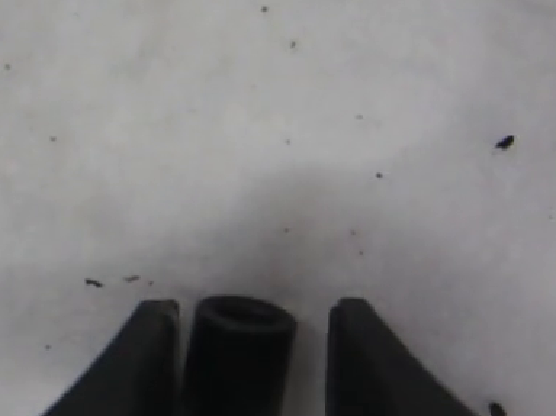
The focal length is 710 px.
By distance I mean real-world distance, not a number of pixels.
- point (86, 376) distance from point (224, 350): 0.03 meters.
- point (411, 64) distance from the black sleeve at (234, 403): 0.06 meters.
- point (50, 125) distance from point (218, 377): 0.05 meters.
